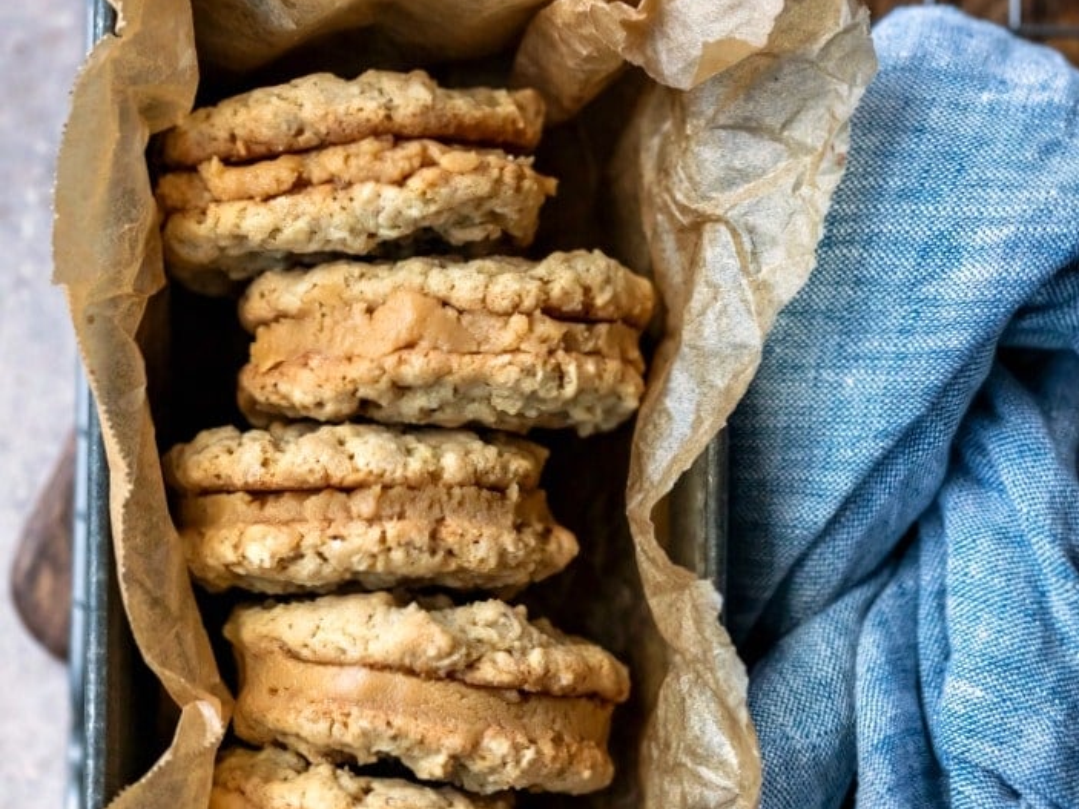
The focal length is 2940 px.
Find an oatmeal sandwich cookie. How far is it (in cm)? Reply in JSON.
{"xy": [448, 344], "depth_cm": 52.4}
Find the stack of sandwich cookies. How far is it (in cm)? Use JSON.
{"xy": [364, 636], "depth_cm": 52.5}
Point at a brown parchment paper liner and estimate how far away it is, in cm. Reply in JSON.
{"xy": [714, 281], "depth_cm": 55.5}
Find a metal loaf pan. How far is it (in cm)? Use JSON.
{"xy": [143, 709], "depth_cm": 55.6}
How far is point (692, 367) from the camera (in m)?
0.555
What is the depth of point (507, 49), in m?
0.580
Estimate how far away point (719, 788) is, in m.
0.547
